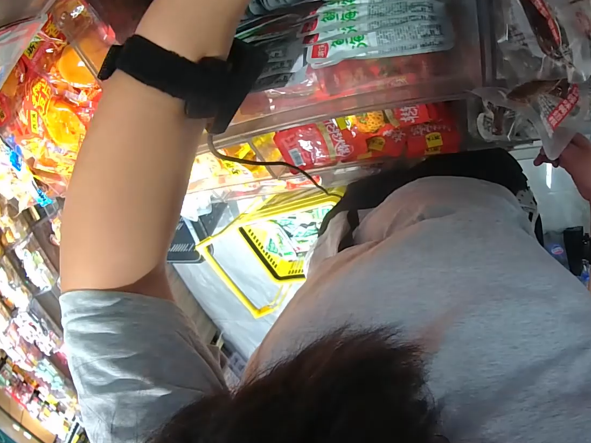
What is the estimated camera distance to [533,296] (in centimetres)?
17.3

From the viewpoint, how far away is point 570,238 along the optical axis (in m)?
0.345

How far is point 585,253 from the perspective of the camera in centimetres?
31.1

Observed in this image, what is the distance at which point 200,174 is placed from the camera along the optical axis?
62.7 cm

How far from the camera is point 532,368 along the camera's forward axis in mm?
148

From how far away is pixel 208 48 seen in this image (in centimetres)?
15.8

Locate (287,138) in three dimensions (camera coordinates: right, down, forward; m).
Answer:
(-0.013, -0.121, 0.481)

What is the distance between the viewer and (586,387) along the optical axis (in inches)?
4.87

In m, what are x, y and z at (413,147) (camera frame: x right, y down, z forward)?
(0.168, -0.106, 0.444)

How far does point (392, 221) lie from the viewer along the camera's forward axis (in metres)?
0.379

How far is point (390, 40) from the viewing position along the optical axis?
0.251 meters
